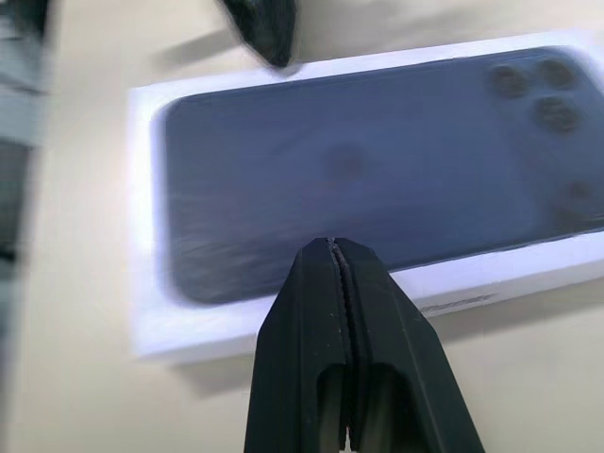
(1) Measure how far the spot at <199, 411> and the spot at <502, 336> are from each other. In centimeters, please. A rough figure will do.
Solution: 10
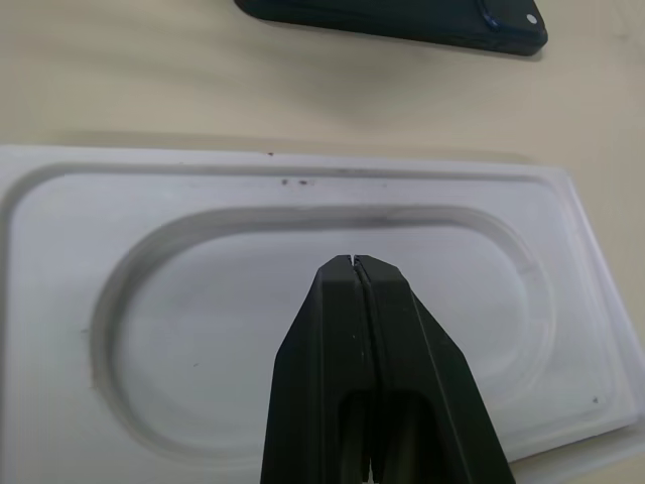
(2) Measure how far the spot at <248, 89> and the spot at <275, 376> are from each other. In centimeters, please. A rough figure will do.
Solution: 10
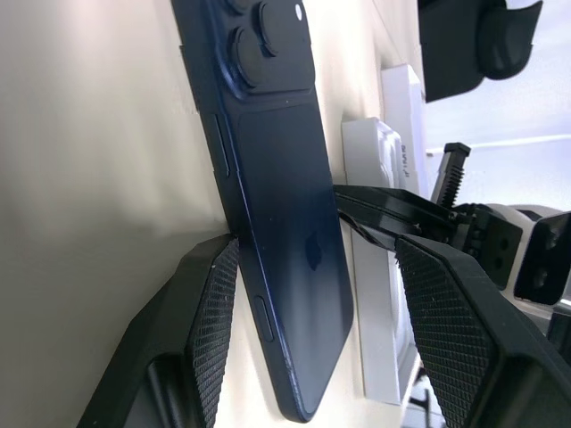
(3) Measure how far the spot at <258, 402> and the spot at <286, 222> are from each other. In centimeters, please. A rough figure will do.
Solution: 6
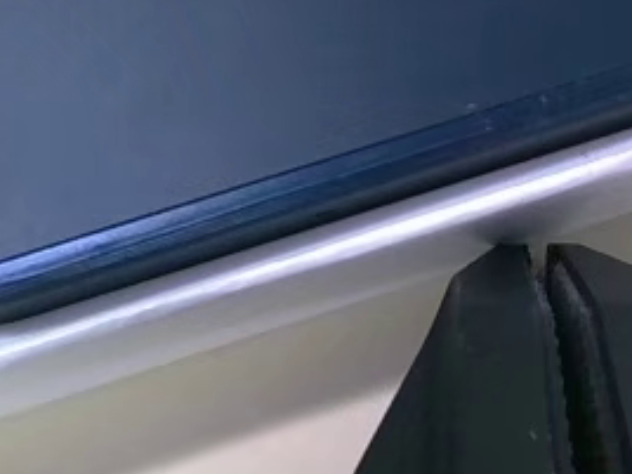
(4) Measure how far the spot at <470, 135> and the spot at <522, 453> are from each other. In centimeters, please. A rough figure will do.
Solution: 4
